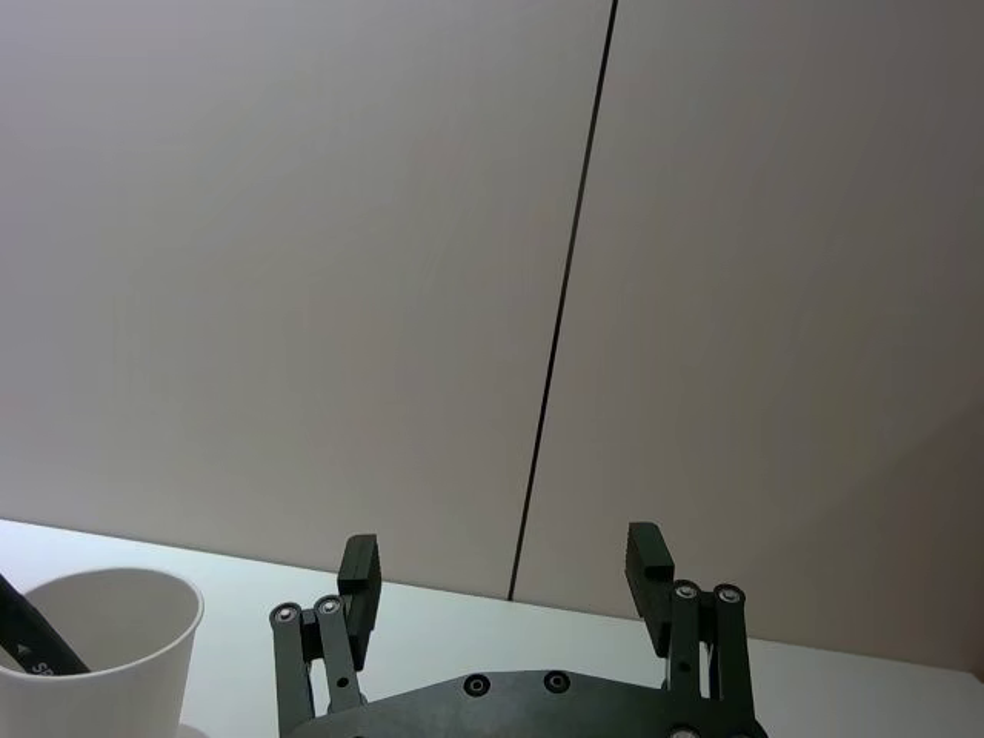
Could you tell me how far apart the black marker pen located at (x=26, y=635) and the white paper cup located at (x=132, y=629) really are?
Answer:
6.0cm
